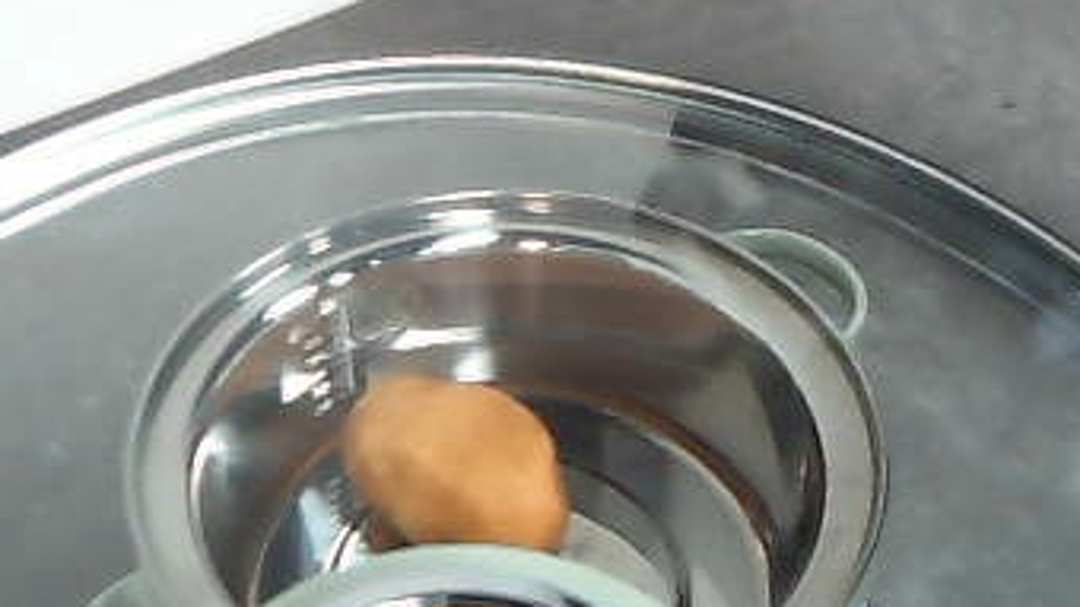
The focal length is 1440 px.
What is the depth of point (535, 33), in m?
0.832
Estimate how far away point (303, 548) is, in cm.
52.8
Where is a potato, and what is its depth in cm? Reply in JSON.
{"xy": [455, 465], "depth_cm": 46.3}
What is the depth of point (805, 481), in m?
0.477
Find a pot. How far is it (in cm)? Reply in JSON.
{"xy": [814, 417], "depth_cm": 47.1}
